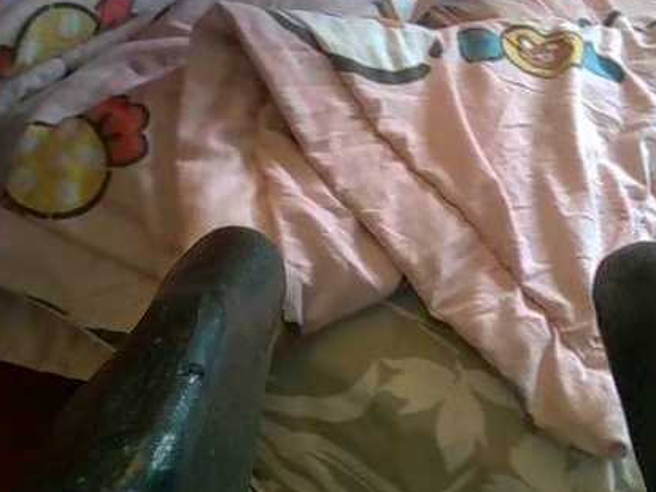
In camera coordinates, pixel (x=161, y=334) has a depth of 7 cm.
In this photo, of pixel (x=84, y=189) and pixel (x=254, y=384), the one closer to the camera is pixel (x=254, y=384).
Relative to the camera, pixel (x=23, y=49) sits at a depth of 40 cm.
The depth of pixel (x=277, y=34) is 39 cm.
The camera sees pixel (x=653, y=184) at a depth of 45 cm.
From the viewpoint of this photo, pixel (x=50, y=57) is 42 cm away.
